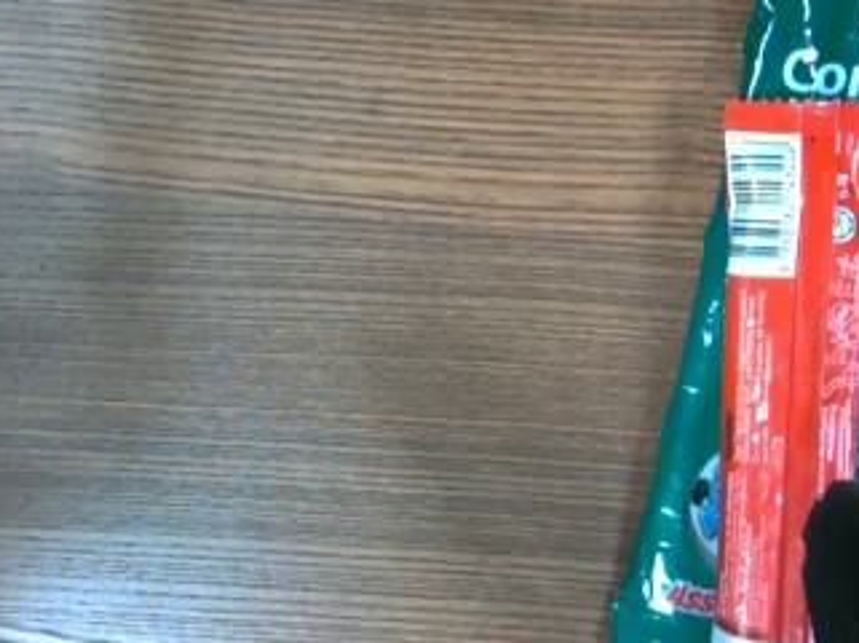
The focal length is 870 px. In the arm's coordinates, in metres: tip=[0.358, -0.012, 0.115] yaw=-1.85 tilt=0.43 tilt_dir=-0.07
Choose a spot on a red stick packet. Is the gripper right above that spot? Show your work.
Red stick packet: at (798, 143)
Spot straight below the gripper: (406, 344)
Offset right in the image ≈ 0.086 m
Offset up in the image ≈ 0.051 m
Image right, in the arm's axes = (cos(yaw), sin(yaw)) = (cos(-1.85), sin(-1.85)) = (-0.276, -0.961)
Image up, in the arm's axes = (-sin(yaw), cos(yaw)) = (0.961, -0.276)
Move = offset right * image right + offset up * image up = 0.086 * (-0.276, -0.961) + 0.051 * (0.961, -0.276) = (0.025, -0.097) m
New position = tip + move = (0.358, -0.012) + (0.025, -0.097) = (0.383, -0.109) m
Length of the move = sqrt(0.025^2 + (-0.097)^2) = 0.100 m
Lined up (within 0.02 m)? 0.100 >= 0.02, so no
